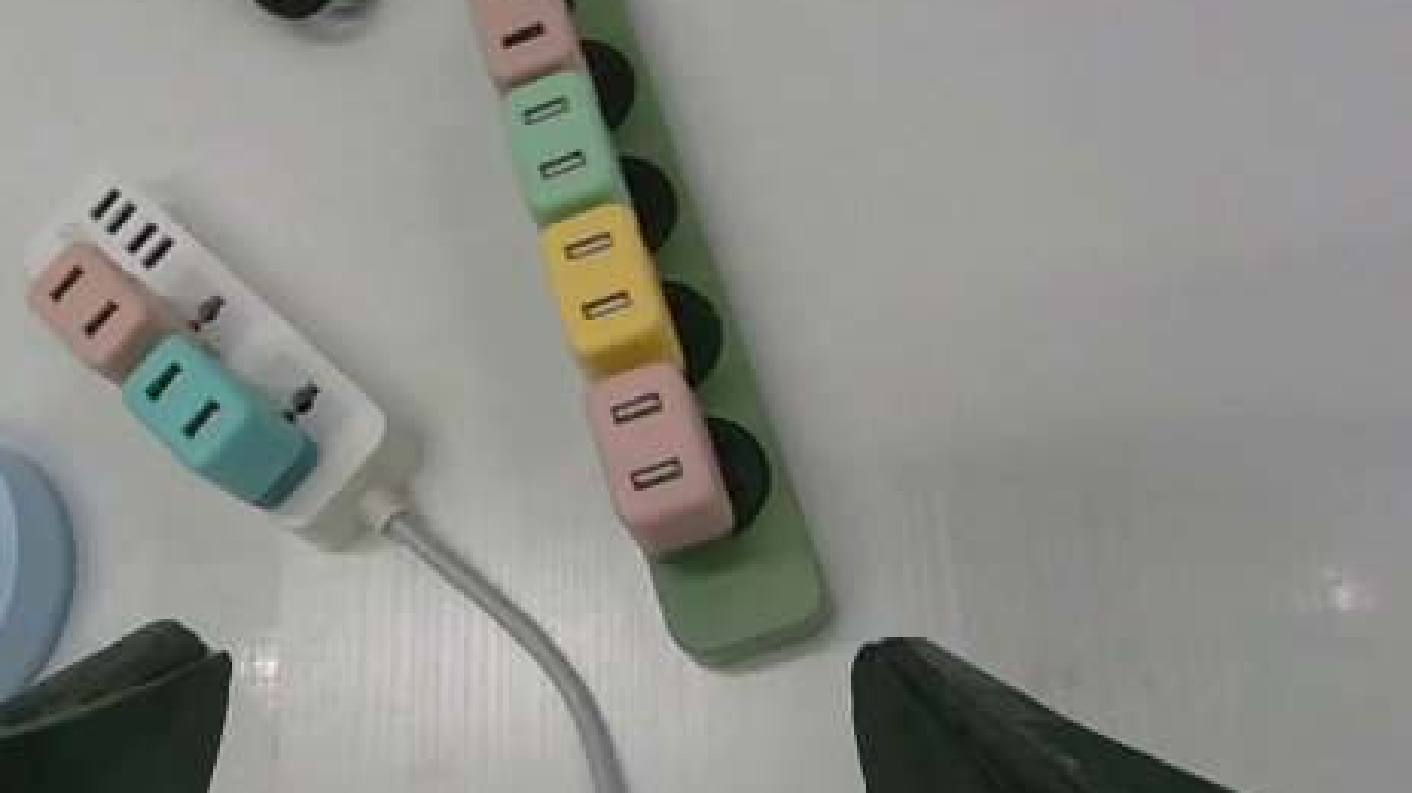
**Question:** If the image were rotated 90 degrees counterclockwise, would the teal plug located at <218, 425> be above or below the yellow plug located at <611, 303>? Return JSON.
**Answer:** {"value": "below"}

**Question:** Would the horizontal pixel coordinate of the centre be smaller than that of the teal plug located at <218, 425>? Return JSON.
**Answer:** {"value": "no"}

